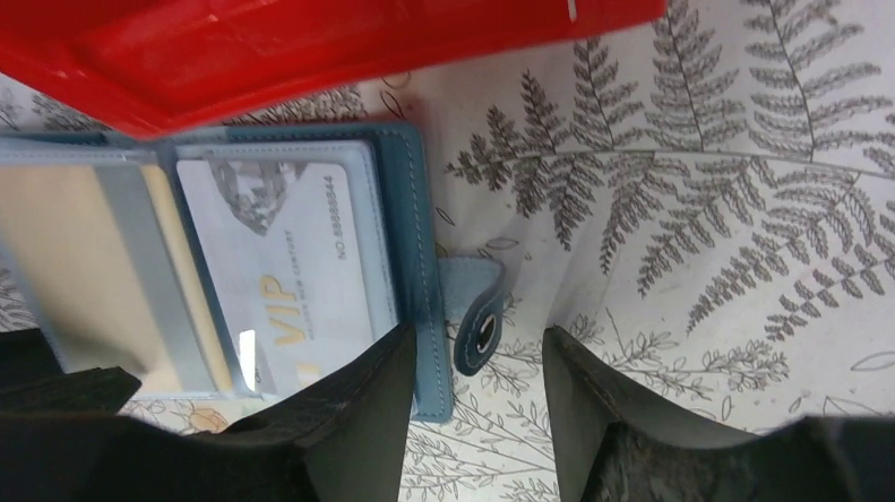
1. To slide the red plastic bin @ (161, 65) toward the centre of the photo, which side of it should you push on, right or left?
left
2. Suppose I mirror this picture across its horizontal axis. Would the red plastic bin @ (161, 65) then appear on the left or right?
left
3. Want the wallet @ (217, 251) closer to the image centre? Push it from which side, left or right?
left
